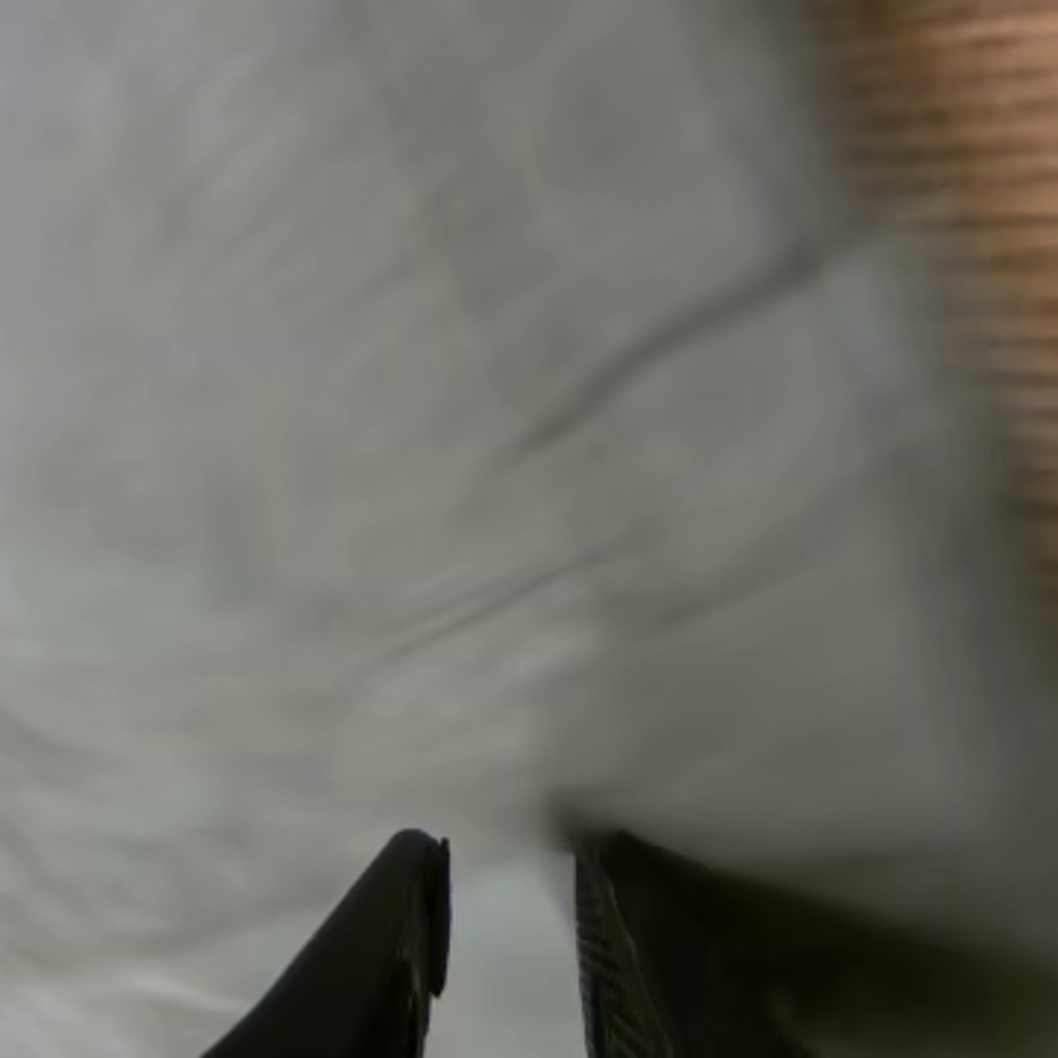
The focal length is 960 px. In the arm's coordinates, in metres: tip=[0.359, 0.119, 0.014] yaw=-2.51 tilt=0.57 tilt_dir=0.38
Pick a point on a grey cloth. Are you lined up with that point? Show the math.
Grey cloth: at (289, 456)
Spot straight below the gripper: (622, 762)
Error right in the picture ≈ -0.053 m
Error up in the picture ≈ 0.031 m
Picture right, in the arm's axes = (cos(yaw), sin(yaw)) = (cos(-2.51), sin(-2.51)) = (-0.807, -0.590)
Picture up, in the arm's axes = (-sin(yaw), cos(yaw)) = (0.590, -0.807)
Move = error right × picture right + error up × picture up = -0.053 × (-0.807, -0.590) + 0.031 × (0.590, -0.807) = (0.061, 0.006) m
New position = tip + move = (0.359, 0.119) + (0.061, 0.006) = (0.420, 0.125) m
Distance to move = √(0.061² + 0.006²) = 0.061 m
Lined up (within 0.02 m)? 0.061 ≥ 0.02, so no
